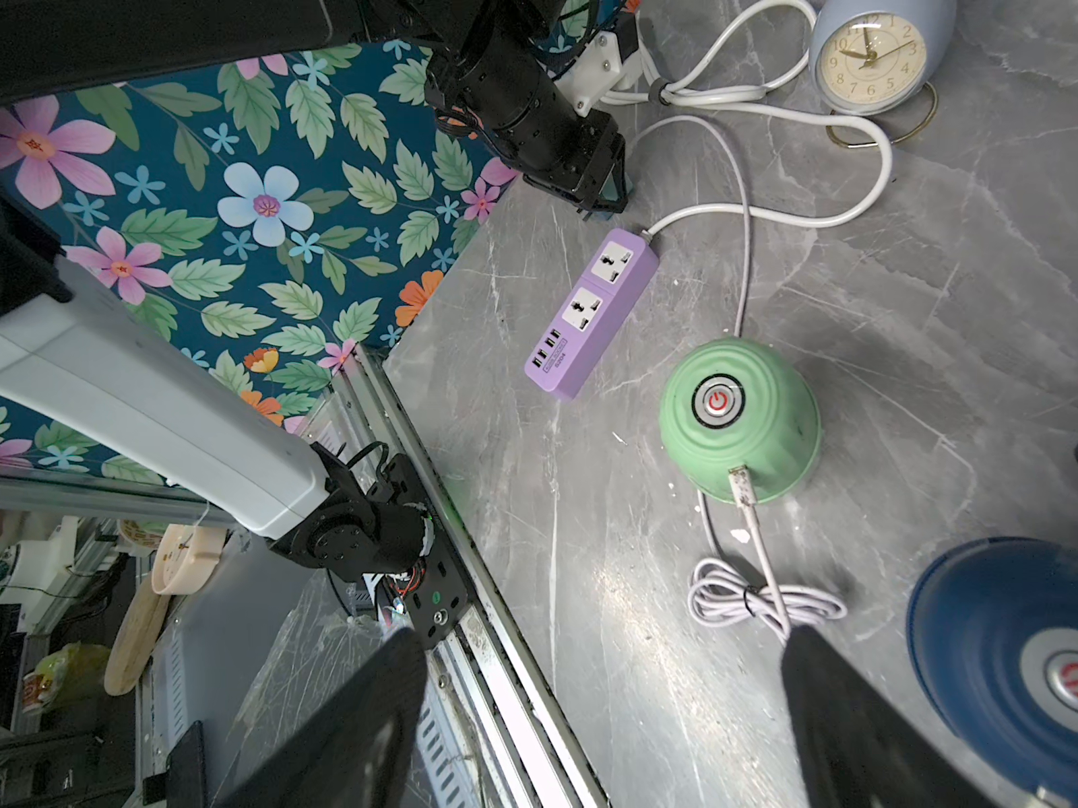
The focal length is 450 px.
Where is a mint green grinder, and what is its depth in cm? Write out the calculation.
Pixel: (738, 405)
Opposite edges: (686, 476), (793, 369)
Apparent span = sqrt((793 - 686)^2 + (476 - 369)^2) = 151 px
Real span: about 7.7 cm
Depth = focal length * real span / apparent span = 450 * 7.7 / 151 = 22.9 cm
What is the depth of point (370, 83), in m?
0.518
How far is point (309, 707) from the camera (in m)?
0.493
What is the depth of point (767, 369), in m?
0.239
